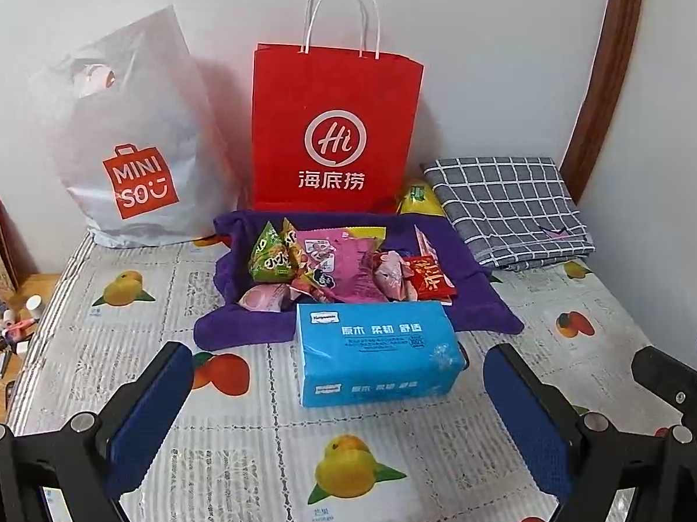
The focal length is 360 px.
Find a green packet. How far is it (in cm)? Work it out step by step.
Location: (272, 257)
Edge pixels: (251, 252), (288, 252)
Span in pixels = 288 - 251 = 37 px
True span ≈ 4.5 cm
Depth = focal length · true span / span in pixels = 360 · 4.5 / 37 = 43.8 cm
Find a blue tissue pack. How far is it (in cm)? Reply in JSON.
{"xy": [377, 353], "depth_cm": 30.7}
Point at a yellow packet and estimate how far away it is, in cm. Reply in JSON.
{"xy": [418, 202], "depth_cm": 58.1}
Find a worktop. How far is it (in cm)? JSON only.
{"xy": [252, 476], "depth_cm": 24.9}
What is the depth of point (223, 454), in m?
0.263
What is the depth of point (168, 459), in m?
0.246
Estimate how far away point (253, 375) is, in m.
0.337
